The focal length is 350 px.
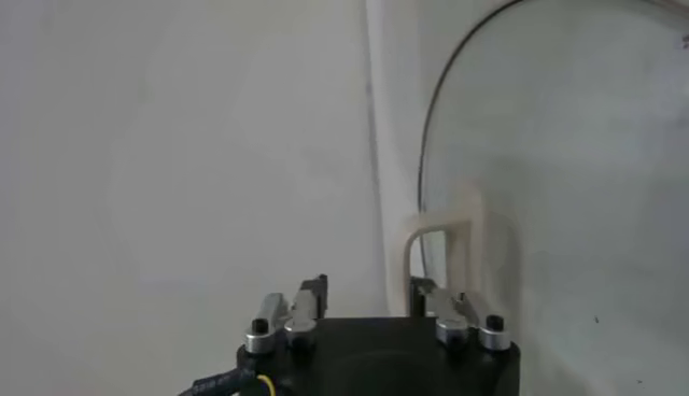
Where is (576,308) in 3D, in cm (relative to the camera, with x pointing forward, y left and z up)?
(15.4, -10.1, -4.7)

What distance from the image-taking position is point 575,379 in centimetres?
16.0

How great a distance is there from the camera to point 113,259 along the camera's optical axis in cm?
49.1

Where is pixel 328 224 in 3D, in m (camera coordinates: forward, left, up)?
(0.529, 0.028, -0.034)

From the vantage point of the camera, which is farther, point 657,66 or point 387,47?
point 387,47

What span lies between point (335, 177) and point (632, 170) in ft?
1.35

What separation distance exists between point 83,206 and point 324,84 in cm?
36.4

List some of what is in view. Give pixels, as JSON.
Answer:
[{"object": "handle", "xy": [440, 253]}]

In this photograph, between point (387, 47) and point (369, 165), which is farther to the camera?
point (369, 165)

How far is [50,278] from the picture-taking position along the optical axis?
48.3 centimetres

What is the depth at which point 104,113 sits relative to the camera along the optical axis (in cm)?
45.1

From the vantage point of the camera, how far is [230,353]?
545mm

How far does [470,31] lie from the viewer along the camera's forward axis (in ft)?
0.69

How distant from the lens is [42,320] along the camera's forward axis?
0.49 m

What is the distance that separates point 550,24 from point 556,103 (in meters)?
0.03

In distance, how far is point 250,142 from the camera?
0.49 m

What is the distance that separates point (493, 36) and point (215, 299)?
0.49 meters

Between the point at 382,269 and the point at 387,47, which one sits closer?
the point at 387,47
